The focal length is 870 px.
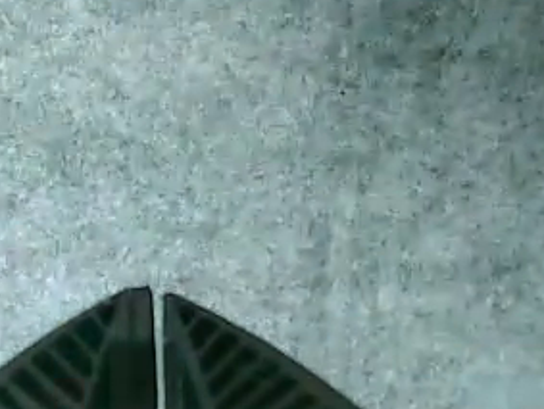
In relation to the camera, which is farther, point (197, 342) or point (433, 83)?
point (433, 83)

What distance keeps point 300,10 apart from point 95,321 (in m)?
0.108

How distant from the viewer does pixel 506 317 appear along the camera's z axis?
21.2 cm

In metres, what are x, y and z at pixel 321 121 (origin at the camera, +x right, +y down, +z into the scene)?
(0.012, -0.020, 0.207)

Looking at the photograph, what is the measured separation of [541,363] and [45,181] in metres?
0.127

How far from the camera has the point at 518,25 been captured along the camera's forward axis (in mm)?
202

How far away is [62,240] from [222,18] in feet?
0.225

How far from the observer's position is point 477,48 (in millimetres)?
203

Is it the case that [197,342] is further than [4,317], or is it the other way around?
[4,317]

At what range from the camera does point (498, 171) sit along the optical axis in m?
0.207

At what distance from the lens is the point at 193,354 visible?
118mm

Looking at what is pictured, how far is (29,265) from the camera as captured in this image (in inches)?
8.55

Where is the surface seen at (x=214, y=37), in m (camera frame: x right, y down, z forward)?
(-0.014, -0.040, 0.206)

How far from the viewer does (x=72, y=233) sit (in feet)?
0.707

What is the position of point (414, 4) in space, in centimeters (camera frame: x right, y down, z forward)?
(3.3, -4.6, 20.2)

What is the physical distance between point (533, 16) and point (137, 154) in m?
0.098

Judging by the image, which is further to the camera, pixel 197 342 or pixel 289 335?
pixel 289 335

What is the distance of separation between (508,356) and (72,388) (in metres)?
0.134

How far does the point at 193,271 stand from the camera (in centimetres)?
21.5

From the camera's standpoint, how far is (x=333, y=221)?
0.692 feet

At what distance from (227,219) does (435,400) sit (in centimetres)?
6.6
